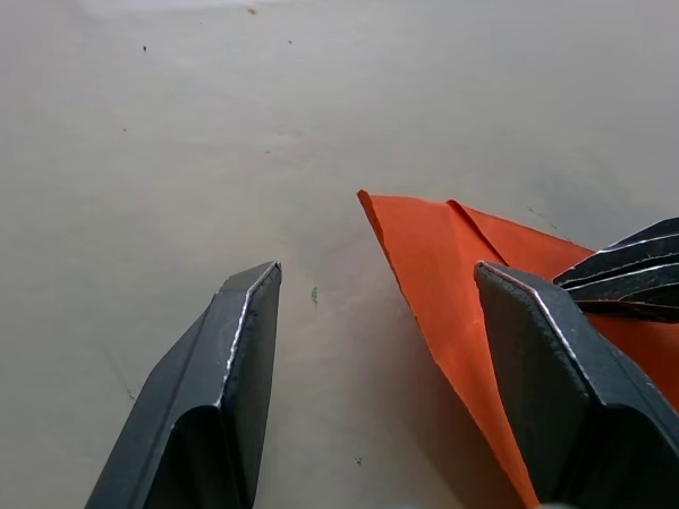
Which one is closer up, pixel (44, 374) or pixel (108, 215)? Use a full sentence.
Of pixel (44, 374) and pixel (108, 215), the lower depth value goes to pixel (44, 374).

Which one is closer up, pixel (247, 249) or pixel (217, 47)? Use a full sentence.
Of pixel (247, 249) and pixel (217, 47), the lower depth value goes to pixel (247, 249).

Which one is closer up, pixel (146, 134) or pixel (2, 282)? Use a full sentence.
Of pixel (146, 134) and pixel (2, 282), the lower depth value goes to pixel (2, 282).

